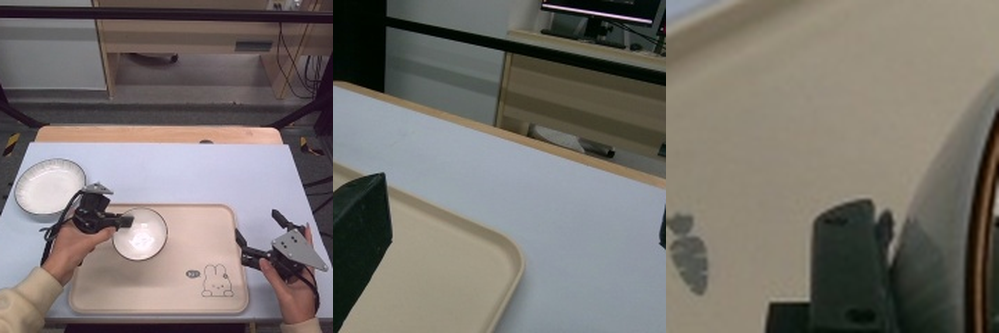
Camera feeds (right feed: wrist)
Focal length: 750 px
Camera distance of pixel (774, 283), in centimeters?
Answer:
I'd estimate 17.6 centimeters.
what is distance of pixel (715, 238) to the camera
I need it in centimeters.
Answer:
It's about 17.7 centimeters away.
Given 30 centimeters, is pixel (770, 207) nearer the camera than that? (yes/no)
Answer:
yes
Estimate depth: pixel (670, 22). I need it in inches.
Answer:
I'd estimate 8.1 inches.
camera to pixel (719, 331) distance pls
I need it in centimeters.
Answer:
16.6 centimeters from the camera.
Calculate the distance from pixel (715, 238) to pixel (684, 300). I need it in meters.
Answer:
roughly 0.017 meters
